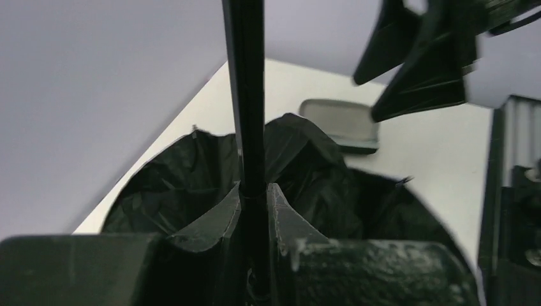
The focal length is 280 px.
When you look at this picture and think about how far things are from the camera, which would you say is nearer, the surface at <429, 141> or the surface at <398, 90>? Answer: The surface at <398, 90>.
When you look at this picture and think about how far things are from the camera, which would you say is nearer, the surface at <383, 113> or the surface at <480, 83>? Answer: The surface at <383, 113>.
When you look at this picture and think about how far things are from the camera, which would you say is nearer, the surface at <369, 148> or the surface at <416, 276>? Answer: The surface at <416, 276>.
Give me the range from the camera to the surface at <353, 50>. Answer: 73.9 cm.
